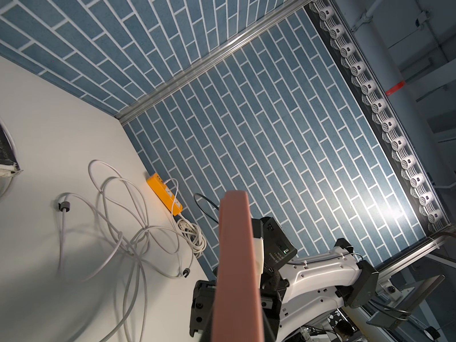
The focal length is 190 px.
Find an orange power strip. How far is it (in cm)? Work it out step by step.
Location: (161, 189)
Edges: (150, 176), (179, 212)
Span in the image = √((179 - 150)² + (212 - 176)²) = 46 px
Physical span ≈ 15.8 cm
Distance = focal length × physical span / span in the image = 190 × 15.8 / 46 = 65.3 cm
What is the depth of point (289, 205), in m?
0.77
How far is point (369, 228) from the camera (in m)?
0.77
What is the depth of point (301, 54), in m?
0.74
